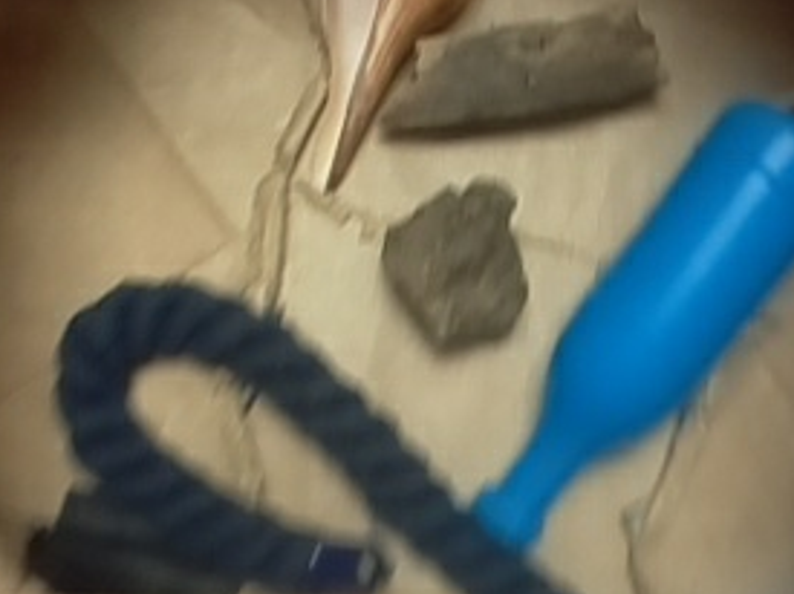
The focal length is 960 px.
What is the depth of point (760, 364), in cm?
24.4
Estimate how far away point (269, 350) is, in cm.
25.0
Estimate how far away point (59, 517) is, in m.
0.248
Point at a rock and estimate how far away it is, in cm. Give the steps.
Location: (454, 263)
Edge pixels: (437, 193), (480, 343)
Apparent size = √((480 − 437)² + (343 − 193)²) = 156 px
Physical size ≈ 4.1 cm
Distance from the camera = focal length × physical size ÷ apparent size = 960 × 4.1 ÷ 156 = 25.2 cm
